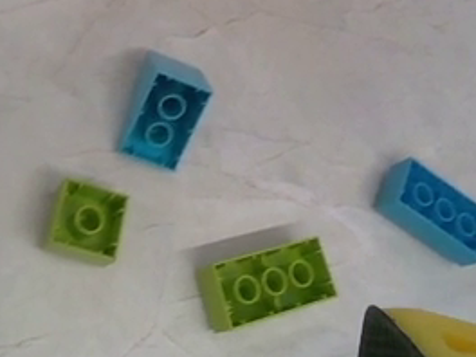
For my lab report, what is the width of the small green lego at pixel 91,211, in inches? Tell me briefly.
It measures about 1.2 inches.

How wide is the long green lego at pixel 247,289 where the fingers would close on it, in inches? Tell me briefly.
1.2 inches, roughly.

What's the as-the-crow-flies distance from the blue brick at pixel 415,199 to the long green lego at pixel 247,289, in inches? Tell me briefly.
About 4.6 inches.

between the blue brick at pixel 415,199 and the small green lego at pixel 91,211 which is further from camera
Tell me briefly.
Looks like the blue brick.

